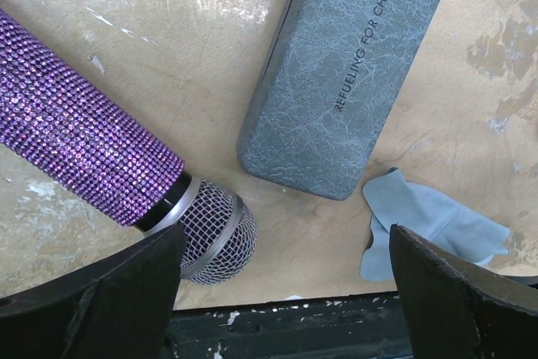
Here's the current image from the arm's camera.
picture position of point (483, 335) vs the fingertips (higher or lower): lower
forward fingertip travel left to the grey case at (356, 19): 7.9 cm
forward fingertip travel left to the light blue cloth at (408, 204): 6.1 cm
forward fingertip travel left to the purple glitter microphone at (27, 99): 2.5 cm
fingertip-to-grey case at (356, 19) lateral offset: 3.2 cm to the right
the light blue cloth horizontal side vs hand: right
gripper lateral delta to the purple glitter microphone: 9.5 cm to the left
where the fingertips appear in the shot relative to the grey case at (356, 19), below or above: below
